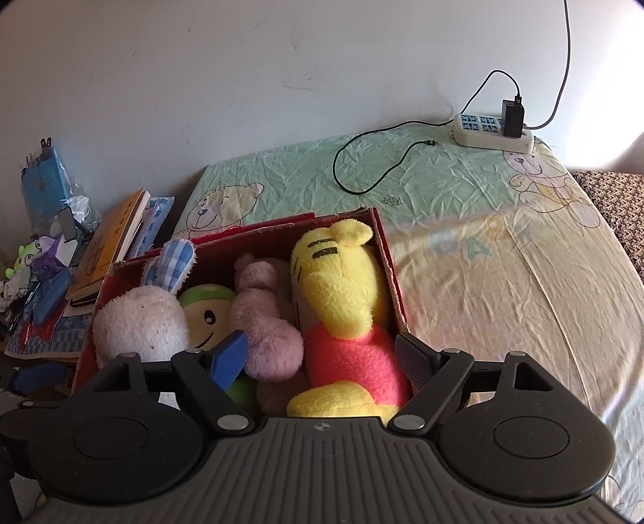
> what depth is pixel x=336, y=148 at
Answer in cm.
57.8 cm
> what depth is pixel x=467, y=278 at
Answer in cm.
33.3 cm
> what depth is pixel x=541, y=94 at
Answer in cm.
49.1 cm
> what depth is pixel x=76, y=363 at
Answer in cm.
37.5 cm
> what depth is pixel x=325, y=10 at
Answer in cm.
40.6 cm
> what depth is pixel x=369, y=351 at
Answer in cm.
17.3 cm
